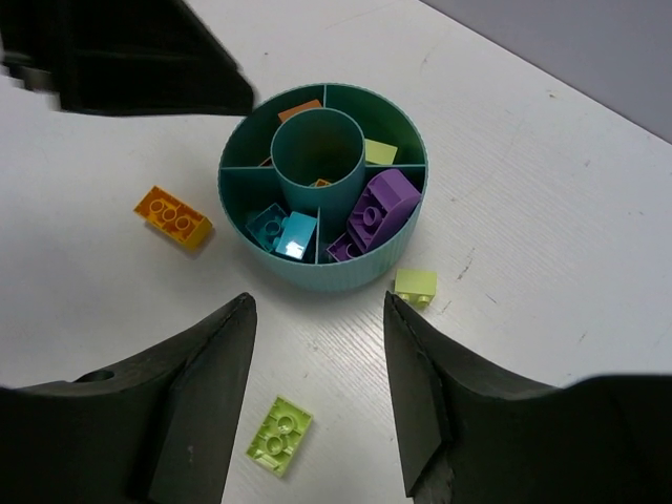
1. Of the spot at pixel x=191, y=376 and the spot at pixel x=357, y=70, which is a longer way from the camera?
Looks like the spot at pixel x=357, y=70.
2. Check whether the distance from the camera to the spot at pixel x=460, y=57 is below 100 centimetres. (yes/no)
yes
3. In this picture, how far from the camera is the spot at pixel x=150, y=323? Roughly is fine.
36 centimetres or so.
